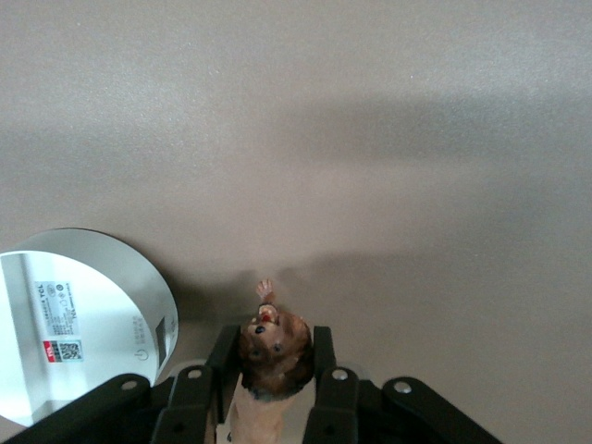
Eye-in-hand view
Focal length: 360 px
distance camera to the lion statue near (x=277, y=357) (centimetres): 13.2
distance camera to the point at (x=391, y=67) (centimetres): 18.4
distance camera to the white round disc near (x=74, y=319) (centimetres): 19.5
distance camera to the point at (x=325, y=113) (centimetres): 19.1
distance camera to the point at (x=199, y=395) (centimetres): 10.5
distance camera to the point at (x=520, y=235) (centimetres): 20.9
